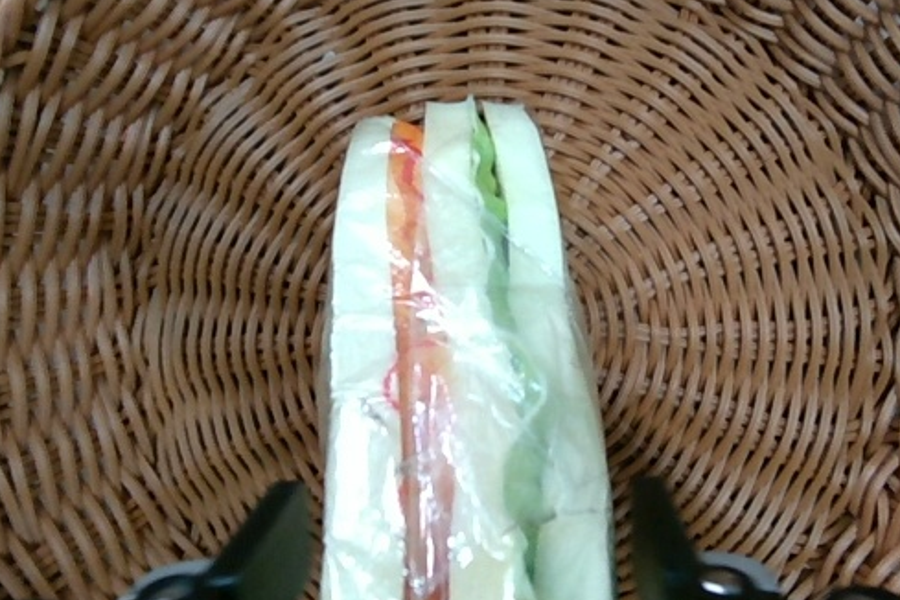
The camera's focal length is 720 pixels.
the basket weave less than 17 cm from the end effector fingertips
yes

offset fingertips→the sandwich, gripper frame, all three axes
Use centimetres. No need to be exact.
0 cm to the right, 3 cm up, 3 cm back

